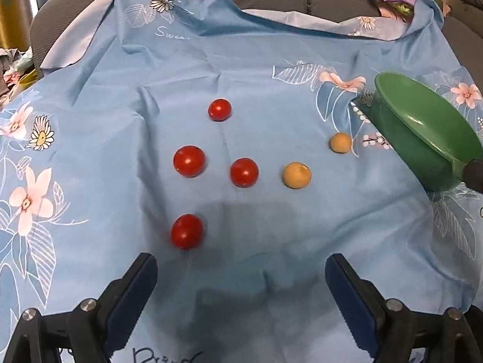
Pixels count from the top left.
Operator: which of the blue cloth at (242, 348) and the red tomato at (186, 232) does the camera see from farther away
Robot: The red tomato.
